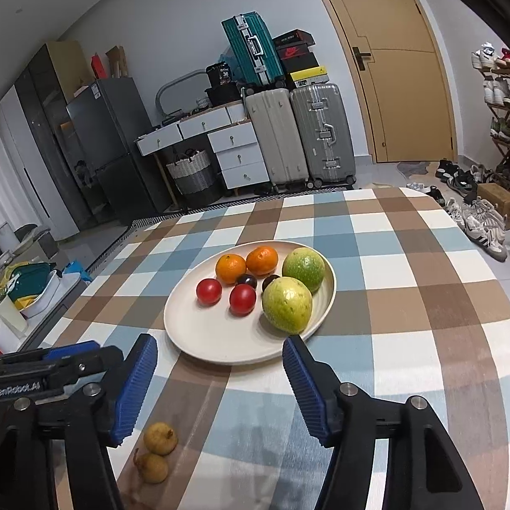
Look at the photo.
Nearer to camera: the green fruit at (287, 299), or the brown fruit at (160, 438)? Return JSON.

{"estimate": "brown fruit"}

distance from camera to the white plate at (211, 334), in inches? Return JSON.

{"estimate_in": 10.6}

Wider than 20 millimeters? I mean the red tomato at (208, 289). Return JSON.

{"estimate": true}

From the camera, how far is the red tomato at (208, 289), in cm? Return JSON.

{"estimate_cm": 30.3}

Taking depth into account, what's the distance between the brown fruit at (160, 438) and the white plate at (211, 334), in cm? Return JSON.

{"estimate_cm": 12.6}

